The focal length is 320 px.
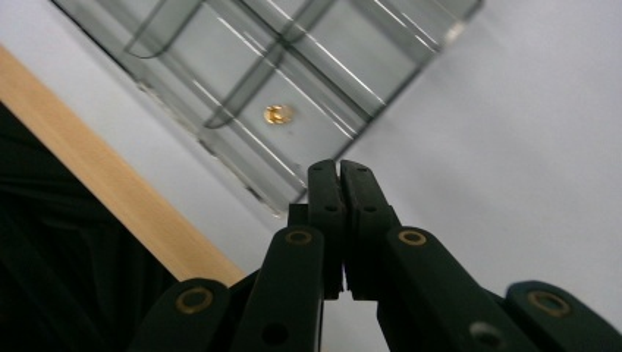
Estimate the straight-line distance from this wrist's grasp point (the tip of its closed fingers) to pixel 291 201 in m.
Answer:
0.07

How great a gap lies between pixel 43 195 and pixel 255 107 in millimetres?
216

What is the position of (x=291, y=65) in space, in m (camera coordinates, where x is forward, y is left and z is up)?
(0.177, 0.011, 0.061)

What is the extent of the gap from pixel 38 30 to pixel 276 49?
0.493 ft

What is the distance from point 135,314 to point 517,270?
0.916 ft

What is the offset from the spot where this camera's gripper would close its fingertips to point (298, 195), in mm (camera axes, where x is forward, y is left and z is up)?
(71, 16, -5)

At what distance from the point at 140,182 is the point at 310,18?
0.503 feet

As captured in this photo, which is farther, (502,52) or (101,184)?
(101,184)

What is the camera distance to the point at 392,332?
0.232 feet

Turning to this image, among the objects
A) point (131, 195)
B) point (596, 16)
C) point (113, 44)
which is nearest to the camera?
point (596, 16)

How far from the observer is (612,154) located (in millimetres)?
161

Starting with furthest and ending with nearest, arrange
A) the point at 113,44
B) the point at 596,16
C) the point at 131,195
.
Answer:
the point at 131,195 > the point at 113,44 > the point at 596,16

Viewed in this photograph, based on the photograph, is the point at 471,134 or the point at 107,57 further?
the point at 107,57

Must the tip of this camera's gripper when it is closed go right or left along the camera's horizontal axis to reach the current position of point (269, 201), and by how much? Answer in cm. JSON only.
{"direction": "left", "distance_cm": 3.3}

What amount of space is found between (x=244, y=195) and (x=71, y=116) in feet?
0.46

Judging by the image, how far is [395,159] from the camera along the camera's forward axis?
175mm

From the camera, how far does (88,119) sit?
19.6cm

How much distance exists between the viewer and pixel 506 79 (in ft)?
0.54

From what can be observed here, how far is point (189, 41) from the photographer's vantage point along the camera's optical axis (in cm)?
18.3

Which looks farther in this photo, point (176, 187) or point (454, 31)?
point (176, 187)

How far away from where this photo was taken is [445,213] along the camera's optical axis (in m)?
0.17

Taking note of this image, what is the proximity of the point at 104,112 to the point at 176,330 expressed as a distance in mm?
190

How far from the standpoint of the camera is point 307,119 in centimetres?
17.9

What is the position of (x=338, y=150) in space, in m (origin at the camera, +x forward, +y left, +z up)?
(0.178, -0.015, 0.014)

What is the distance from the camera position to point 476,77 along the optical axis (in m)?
0.17

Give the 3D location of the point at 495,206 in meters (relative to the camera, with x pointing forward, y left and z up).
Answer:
(0.171, -0.099, -0.016)

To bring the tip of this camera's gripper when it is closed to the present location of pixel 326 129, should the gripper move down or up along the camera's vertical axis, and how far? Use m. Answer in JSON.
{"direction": "up", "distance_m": 0.032}
